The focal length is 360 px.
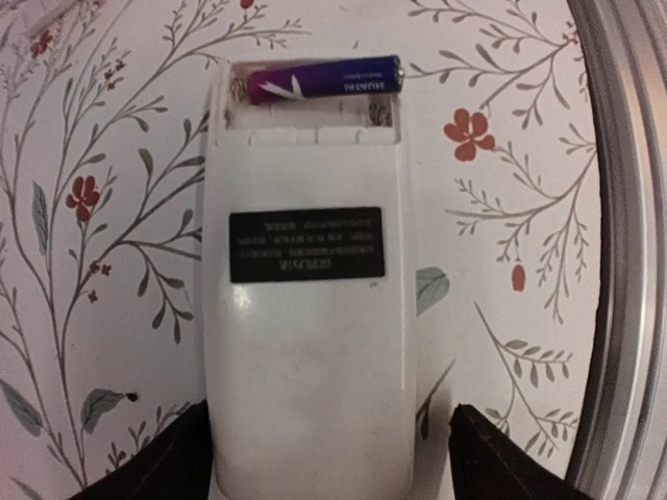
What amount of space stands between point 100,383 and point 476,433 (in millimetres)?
114

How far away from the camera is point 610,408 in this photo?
0.103 m

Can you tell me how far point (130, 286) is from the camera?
0.323 feet

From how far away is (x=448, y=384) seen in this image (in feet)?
0.324

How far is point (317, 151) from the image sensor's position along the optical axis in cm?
8.6

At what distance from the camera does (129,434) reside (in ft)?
0.307

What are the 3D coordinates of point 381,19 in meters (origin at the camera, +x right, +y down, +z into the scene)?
(0.019, -0.081, 0.110)

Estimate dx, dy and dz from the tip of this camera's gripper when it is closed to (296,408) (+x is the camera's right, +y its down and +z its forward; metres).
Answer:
(-0.008, -0.013, -0.015)

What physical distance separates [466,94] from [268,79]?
0.216 feet

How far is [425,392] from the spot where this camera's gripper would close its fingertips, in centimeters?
3.0

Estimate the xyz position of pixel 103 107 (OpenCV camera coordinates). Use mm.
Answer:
(-81, -49, 104)

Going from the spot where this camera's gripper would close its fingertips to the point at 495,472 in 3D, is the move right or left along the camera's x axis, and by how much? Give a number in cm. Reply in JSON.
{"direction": "right", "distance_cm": 3.7}

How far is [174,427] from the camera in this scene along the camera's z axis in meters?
0.077

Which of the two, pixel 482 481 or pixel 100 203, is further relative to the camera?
pixel 100 203

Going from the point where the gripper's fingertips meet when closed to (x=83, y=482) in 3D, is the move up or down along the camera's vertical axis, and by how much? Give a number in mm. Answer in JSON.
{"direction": "down", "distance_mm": 38}

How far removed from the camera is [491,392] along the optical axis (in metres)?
0.099

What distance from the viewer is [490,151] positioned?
0.348 feet

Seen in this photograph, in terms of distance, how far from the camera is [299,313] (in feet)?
0.267

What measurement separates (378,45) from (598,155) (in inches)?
3.75

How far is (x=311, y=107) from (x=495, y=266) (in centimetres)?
7.3

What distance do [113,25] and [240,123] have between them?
0.085 metres

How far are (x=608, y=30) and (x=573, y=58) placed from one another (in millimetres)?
42

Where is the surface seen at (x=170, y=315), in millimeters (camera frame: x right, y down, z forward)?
(-48, 21, 98)

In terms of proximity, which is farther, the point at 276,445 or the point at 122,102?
the point at 122,102

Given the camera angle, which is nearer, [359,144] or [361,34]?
[359,144]
